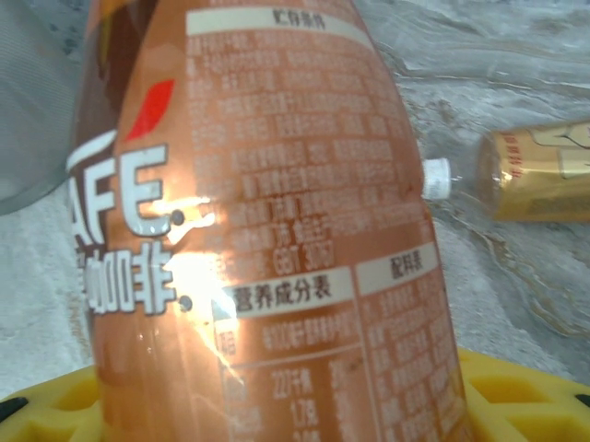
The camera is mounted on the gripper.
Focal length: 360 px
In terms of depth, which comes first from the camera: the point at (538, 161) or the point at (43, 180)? The point at (538, 161).
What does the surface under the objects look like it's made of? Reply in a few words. Marble or a marble-patterned material
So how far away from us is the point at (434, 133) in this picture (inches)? About 13.1 inches.
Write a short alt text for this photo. Close-up of a brown coffee bottle between yellow gripper fingers
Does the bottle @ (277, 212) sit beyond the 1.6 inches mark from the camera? Yes.
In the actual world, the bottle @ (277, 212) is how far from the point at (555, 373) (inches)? About 10.1 inches.
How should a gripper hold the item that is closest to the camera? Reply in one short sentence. Squeeze it gently around its sides so it doesn't get crushed or slip.
